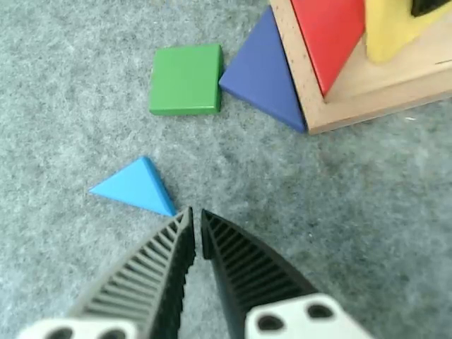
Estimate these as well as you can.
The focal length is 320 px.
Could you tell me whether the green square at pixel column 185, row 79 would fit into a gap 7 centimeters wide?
yep
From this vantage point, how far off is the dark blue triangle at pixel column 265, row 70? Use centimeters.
around 15.5 centimeters
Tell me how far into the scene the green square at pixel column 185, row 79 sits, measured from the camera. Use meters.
around 0.162 meters
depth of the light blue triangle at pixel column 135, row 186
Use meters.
around 0.163 meters
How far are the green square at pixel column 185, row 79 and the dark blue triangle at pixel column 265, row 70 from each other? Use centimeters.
around 4.0 centimeters
